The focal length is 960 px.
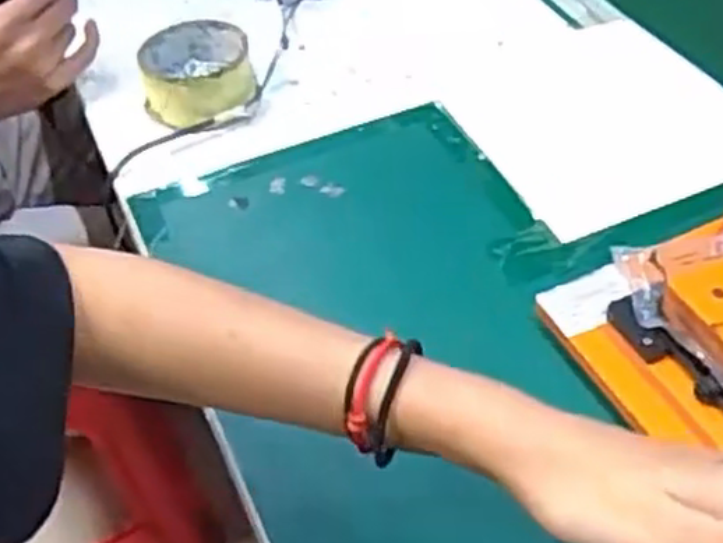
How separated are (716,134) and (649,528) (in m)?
0.473

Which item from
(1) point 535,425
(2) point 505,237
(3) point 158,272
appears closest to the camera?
(1) point 535,425

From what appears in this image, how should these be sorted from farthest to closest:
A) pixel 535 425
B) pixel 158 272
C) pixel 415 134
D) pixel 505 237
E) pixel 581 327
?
pixel 415 134, pixel 505 237, pixel 581 327, pixel 158 272, pixel 535 425

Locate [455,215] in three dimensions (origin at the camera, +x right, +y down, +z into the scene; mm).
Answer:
(63, -37, 640)

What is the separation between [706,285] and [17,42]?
50.9 centimetres

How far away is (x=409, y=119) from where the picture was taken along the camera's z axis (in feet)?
2.369

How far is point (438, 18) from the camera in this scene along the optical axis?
810 mm

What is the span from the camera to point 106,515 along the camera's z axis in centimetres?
119.7

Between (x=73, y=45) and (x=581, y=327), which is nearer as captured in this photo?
(x=581, y=327)

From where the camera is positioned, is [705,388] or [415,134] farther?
[415,134]

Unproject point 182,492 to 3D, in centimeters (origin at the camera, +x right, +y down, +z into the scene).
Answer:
(-22.4, 27.6, 121.3)

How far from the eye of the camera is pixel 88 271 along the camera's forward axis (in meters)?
0.413

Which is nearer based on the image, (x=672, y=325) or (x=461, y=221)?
(x=672, y=325)

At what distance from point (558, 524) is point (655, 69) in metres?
0.519

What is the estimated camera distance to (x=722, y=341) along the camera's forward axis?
471mm

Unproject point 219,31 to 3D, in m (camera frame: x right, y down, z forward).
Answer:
(-0.111, -0.188, 0.750)

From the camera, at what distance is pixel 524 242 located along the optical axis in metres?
0.616

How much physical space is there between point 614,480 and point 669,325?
18.1 cm

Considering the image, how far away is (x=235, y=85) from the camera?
714 mm

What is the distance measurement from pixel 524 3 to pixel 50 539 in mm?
838

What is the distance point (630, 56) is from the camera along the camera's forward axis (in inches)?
30.47

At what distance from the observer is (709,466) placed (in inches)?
13.53

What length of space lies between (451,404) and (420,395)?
13 millimetres
